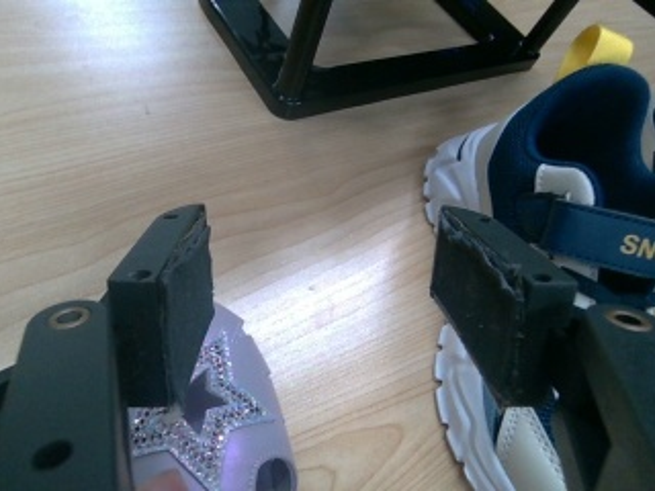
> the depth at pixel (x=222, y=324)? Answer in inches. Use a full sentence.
Looking through the camera, pixel (x=222, y=324) is about 6.2in away.
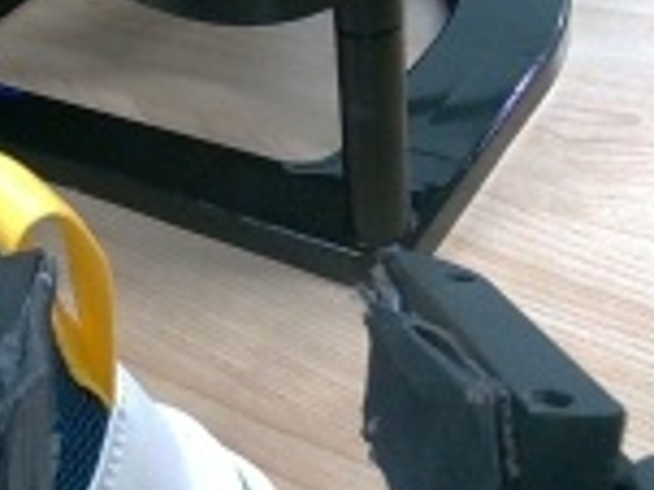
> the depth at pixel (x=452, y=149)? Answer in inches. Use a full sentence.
Looking through the camera, pixel (x=452, y=149) is about 11.4in away.
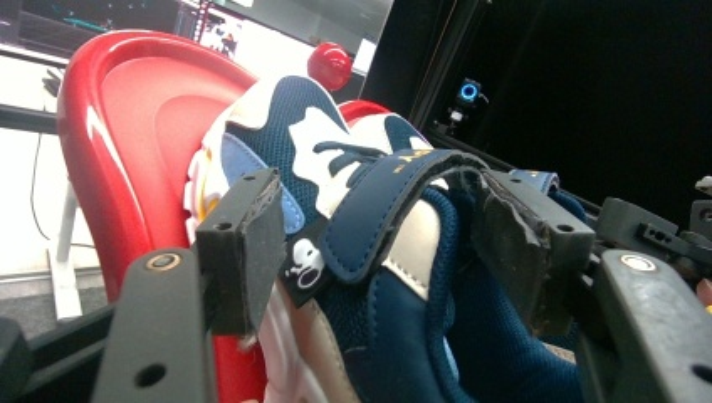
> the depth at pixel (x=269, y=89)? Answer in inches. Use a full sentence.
Looking through the camera, pixel (x=269, y=89) is about 6.7in away.
